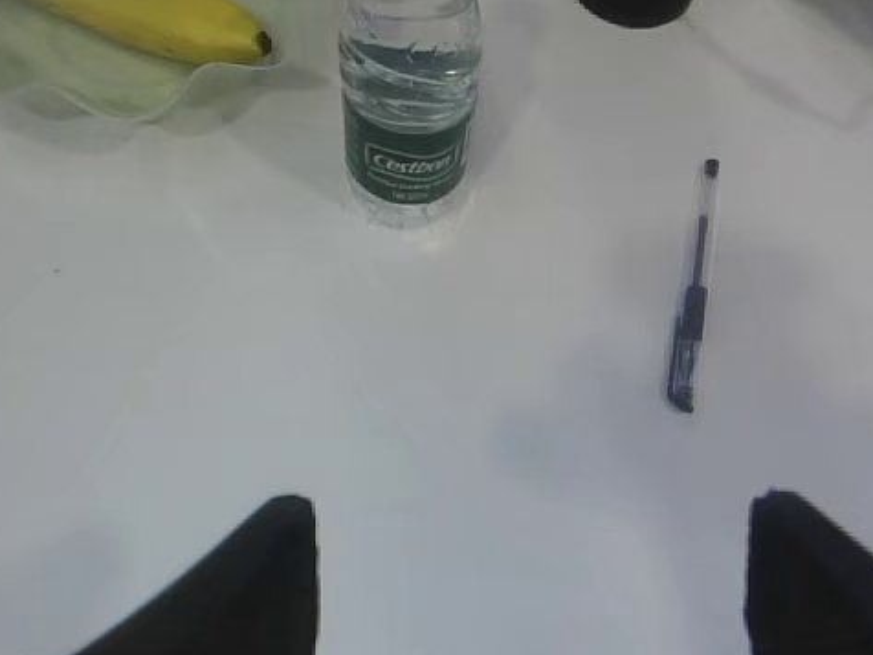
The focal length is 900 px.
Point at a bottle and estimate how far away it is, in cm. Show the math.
Pixel: (411, 37)
Edge pixels: (342, 68), (477, 68)
Apparent size = 477 - 342 = 135 px
Actual size: about 5.6 cm
Depth = focal length * actual size / apparent size = 900 * 5.6 / 135 = 37.3 cm
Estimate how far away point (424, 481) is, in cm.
39.4
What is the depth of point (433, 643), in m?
0.364
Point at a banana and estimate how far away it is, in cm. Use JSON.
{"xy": [151, 10], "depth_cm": 44.7}
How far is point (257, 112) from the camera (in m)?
0.475
